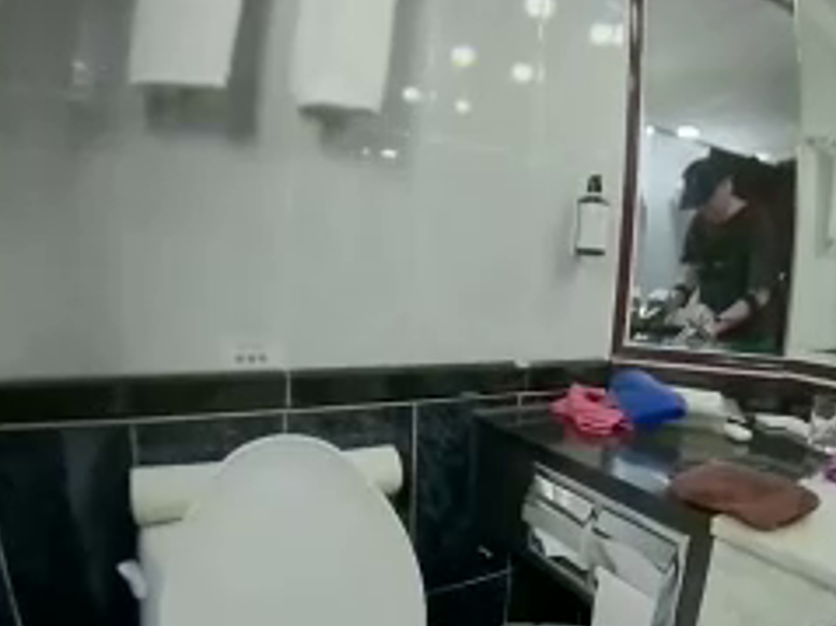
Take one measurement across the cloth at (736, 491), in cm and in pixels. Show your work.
Actual size ≈ 15.4 cm
Opposite edges: (681, 473), (808, 515)
Size in pixels = sqrt((808 - 681)^2 + (515 - 473)^2) = 134 px
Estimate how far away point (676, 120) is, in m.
1.097
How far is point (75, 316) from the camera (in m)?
0.621
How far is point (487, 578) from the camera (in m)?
1.102
